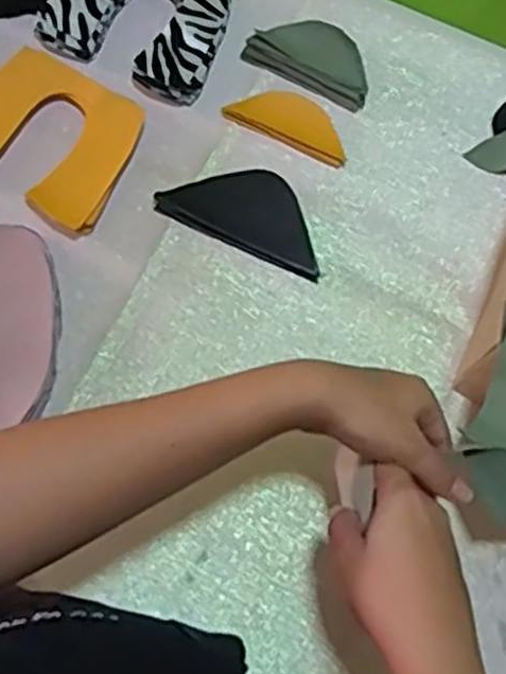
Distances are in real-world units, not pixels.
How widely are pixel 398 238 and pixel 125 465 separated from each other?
34.8cm

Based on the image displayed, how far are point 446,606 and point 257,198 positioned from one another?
354mm

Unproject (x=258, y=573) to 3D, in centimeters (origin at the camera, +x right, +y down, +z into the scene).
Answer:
(0.3, 16.3, 58.4)

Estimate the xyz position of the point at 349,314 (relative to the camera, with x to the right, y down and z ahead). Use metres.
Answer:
(0.078, -0.020, 0.641)

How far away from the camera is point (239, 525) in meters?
0.591

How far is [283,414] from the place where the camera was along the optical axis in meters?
0.434

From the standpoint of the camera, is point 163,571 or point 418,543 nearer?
point 418,543

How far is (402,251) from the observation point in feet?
2.153

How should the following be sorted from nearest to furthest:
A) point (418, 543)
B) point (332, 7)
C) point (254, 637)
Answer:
point (418, 543)
point (254, 637)
point (332, 7)

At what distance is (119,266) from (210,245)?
0.078 meters

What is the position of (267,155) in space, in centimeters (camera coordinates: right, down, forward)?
(1.3, -15.6, 66.0)

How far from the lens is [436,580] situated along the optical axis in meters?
0.423

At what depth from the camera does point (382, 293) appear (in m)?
0.647

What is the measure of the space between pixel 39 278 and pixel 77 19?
0.811 feet

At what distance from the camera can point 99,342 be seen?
62.5cm

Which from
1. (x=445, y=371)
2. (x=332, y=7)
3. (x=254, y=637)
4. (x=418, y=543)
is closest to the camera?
(x=418, y=543)

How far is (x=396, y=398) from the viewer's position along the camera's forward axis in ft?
1.520

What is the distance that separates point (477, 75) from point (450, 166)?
106 mm

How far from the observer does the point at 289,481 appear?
60.3cm

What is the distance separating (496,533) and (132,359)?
0.294 meters

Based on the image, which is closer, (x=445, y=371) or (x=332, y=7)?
(x=445, y=371)

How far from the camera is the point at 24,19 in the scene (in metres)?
0.708

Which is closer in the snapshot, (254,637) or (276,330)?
(254,637)
